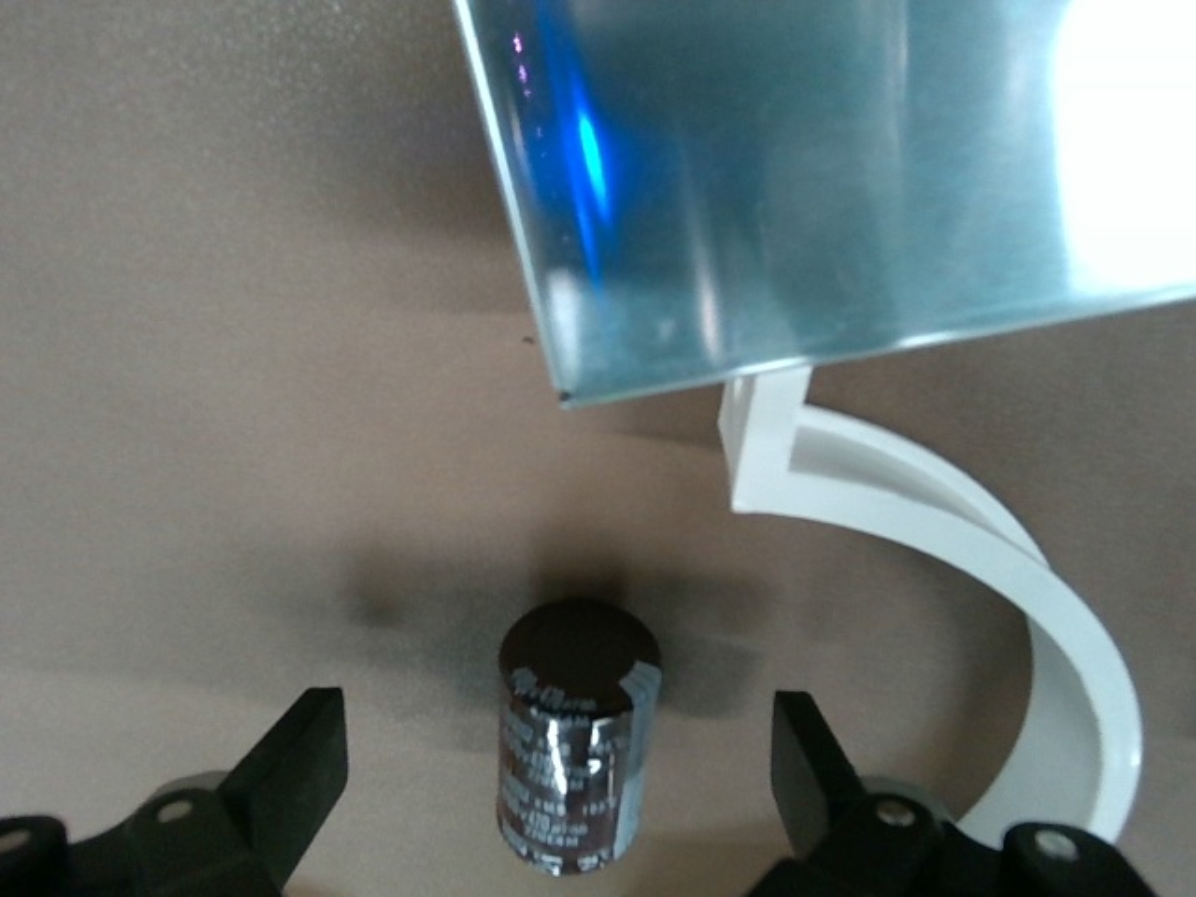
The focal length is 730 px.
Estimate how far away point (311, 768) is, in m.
0.13
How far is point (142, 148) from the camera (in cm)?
10.8
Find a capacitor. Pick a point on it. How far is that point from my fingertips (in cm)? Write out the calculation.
Where the fingertips would meet: at (558, 730), depth ≈ 16.4 cm
Capacitor: at (574, 755), depth ≈ 12.7 cm
Ahead = object depth - fingertip depth = 12.7 - 16.4 = -3.7 cm
Right of the fingertips ≈ 0.5 cm
Down from the fingertips ≈ -1.0 cm
Straight-line distance = √(ahead² + right² + down²) = √((-3.7)² + 0.5² + (-1.0)²) = 3.9 cm
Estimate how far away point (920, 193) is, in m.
0.07
